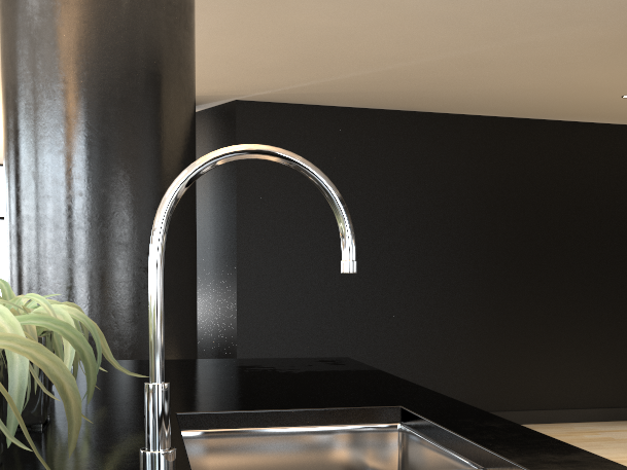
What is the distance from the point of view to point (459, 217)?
7928 millimetres

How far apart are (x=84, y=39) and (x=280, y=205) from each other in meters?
4.09

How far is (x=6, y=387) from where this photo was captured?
1.47 m

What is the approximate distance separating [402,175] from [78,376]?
19.2 ft

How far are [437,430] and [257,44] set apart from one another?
182 inches

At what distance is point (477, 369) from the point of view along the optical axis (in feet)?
25.9

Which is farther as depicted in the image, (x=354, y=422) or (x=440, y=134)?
(x=440, y=134)

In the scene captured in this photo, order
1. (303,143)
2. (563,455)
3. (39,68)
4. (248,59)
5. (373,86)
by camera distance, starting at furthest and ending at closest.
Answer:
(303,143) > (373,86) > (248,59) > (39,68) > (563,455)

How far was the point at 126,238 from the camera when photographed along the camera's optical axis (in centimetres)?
367

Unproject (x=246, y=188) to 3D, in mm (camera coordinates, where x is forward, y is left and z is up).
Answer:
(7597, 538, 368)

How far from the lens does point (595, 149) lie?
8.19 m

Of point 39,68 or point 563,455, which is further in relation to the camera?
point 39,68

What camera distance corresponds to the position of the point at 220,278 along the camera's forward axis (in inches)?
306

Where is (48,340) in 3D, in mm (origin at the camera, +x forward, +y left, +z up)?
(1540, 436, -177)

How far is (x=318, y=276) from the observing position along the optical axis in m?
7.68

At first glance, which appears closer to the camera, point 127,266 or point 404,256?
point 127,266

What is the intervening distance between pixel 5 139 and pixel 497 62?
11.4 ft

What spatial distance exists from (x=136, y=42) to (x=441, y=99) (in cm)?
402

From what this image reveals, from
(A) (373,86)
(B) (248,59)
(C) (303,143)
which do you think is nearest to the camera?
(B) (248,59)

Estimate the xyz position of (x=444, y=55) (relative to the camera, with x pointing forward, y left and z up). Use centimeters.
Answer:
(595, -84, 114)

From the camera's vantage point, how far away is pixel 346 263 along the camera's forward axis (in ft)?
4.07

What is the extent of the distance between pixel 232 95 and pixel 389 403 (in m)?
5.93

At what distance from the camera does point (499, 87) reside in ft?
22.6
